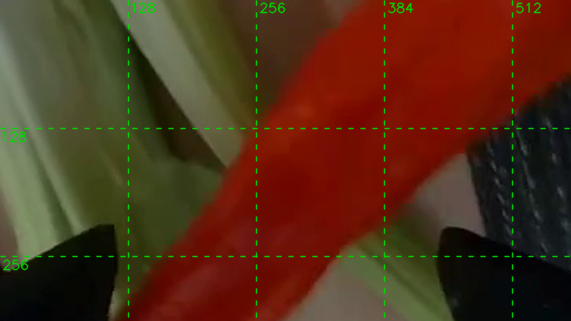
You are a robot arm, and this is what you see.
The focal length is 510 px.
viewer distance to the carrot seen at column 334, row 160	84 mm.
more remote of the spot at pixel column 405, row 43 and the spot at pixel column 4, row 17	The spot at pixel column 4, row 17.
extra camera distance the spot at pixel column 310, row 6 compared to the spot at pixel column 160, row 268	23 mm.
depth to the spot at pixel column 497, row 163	129 mm.
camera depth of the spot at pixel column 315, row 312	158 mm.
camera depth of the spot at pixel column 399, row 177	86 mm.
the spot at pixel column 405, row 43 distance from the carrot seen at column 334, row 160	21 mm.
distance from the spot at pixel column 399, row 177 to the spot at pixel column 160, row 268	46 mm.
